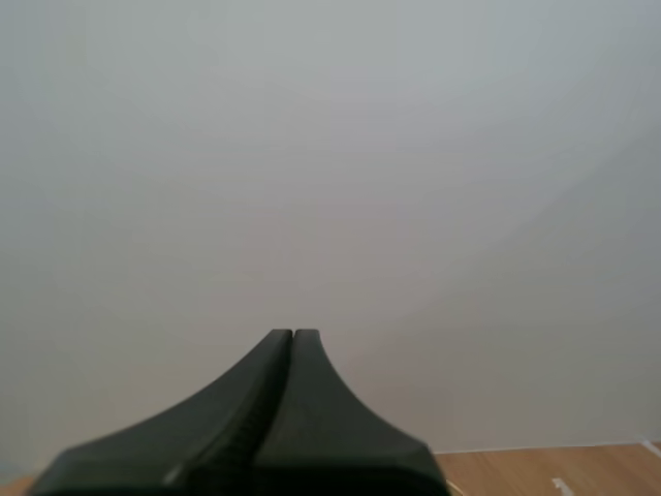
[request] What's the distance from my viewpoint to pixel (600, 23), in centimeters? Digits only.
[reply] 45.9
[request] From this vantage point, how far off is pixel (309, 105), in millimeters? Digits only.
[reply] 450
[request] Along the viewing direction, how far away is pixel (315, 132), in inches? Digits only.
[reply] 17.9
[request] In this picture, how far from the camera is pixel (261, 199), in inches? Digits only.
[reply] 18.2
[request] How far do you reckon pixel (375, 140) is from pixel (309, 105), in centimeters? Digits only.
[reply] 8.4
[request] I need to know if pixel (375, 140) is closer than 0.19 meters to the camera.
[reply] no
